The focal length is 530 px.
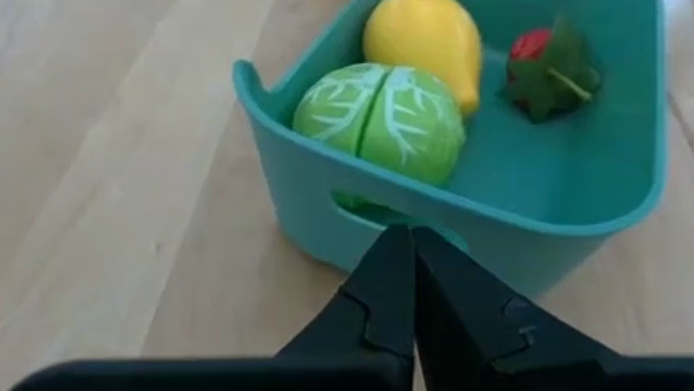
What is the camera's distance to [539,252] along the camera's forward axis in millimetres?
111

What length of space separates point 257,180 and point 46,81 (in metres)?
0.099

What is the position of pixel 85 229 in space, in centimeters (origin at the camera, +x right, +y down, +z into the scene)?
(-8.0, 1.0, 16.4)

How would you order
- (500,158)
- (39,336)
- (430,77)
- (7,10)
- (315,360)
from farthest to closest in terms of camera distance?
(7,10) → (500,158) → (430,77) → (39,336) → (315,360)

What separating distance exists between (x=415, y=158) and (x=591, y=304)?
0.071 metres

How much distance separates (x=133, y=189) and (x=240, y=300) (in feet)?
0.186

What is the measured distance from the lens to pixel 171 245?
162 mm

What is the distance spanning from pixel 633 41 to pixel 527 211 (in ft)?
0.232

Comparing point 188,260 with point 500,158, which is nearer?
point 188,260

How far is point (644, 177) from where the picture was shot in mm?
121

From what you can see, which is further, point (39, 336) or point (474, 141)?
point (474, 141)

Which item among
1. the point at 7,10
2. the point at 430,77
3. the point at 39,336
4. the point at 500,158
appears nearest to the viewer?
the point at 39,336

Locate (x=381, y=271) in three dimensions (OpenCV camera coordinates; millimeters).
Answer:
(6, 12, 83)

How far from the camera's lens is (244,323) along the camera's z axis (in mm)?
148

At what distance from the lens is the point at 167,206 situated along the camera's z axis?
0.563ft

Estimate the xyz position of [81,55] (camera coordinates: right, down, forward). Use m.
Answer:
(-0.110, -0.058, 0.219)

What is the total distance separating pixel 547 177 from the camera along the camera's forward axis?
189 millimetres

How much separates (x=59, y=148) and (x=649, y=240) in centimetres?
20.6

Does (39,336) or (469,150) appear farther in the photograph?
(469,150)

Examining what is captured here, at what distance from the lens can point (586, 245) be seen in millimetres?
110

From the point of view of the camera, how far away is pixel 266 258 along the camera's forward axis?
0.162 meters

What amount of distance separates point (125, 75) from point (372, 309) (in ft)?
0.592

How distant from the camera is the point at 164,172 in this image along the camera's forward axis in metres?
0.181
